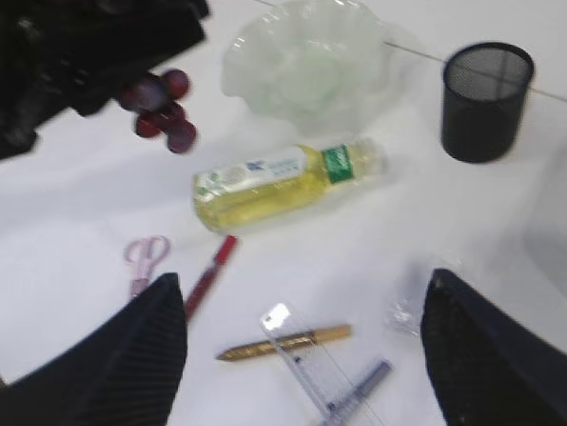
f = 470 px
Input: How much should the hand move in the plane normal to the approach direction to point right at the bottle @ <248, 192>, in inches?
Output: Left: 2.0 inches, then down: 5.5 inches.
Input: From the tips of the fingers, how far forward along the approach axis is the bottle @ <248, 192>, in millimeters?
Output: 356 millimeters.
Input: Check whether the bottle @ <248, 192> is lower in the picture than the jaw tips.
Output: No.
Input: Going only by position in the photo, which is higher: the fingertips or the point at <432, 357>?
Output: The fingertips.
